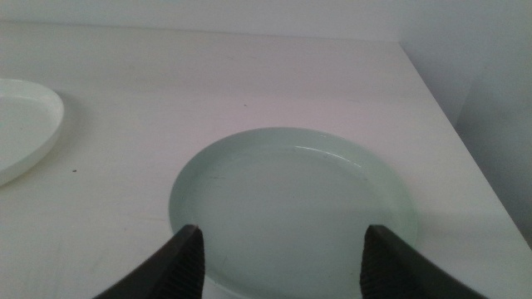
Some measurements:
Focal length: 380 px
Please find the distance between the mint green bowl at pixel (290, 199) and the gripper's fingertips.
19.6 centimeters from the fingertips.
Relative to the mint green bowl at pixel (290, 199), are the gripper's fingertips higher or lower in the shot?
The gripper's fingertips are lower in the shot.
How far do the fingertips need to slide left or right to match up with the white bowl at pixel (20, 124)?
About 25.2 centimeters left, I think.
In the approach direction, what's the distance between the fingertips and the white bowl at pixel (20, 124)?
Roughly 25.8 centimeters ahead of the tips.
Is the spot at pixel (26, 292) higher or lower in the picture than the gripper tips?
In the picture, the spot at pixel (26, 292) appears lower than the gripper tips.
